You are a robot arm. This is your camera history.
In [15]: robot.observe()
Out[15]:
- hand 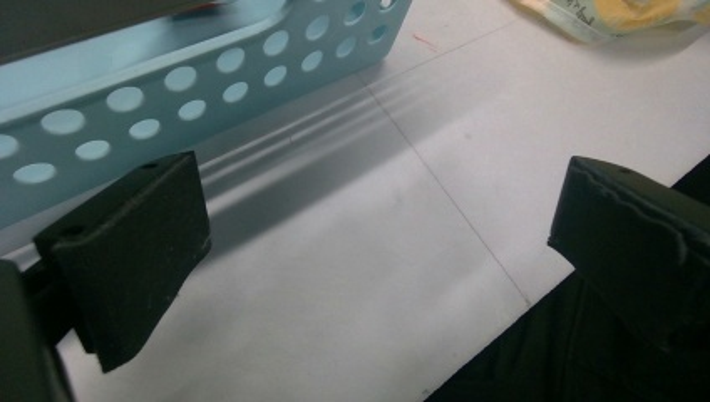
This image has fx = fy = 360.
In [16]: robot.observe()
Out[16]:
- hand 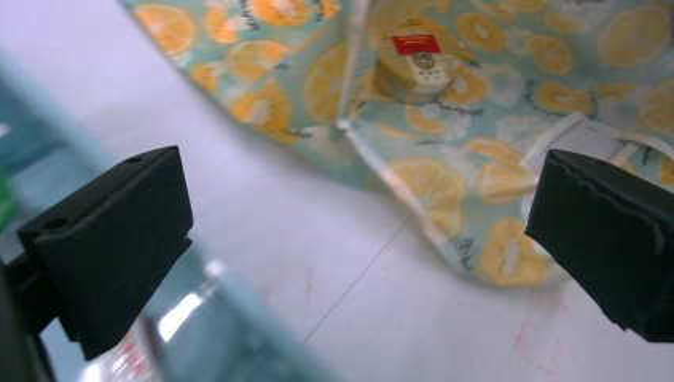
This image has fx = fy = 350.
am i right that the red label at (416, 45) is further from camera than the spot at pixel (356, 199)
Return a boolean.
true
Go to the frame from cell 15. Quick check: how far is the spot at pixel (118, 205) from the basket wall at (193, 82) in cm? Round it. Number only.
5
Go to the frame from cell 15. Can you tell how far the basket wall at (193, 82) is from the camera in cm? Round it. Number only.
10
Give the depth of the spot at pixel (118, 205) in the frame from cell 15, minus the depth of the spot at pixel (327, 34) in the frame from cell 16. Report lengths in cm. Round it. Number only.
-12
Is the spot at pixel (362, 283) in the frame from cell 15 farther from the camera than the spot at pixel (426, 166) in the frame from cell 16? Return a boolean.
false
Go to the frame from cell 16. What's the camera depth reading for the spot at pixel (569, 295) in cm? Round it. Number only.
22
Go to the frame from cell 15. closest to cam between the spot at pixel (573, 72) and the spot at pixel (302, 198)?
spot at pixel (302, 198)
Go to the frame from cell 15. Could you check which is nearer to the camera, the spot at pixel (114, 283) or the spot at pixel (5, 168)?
spot at pixel (114, 283)
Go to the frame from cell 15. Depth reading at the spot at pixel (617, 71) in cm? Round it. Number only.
19
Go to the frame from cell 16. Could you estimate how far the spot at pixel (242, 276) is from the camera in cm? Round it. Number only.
19
